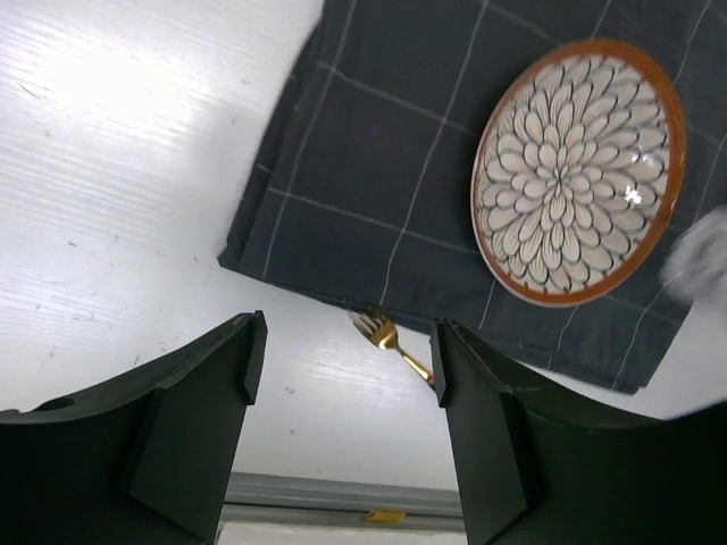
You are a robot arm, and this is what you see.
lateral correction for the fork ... right
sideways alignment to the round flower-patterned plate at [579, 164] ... right: 189 mm
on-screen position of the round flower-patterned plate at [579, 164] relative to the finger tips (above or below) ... above
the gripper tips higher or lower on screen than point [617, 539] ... higher
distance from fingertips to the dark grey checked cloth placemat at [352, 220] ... 195 mm
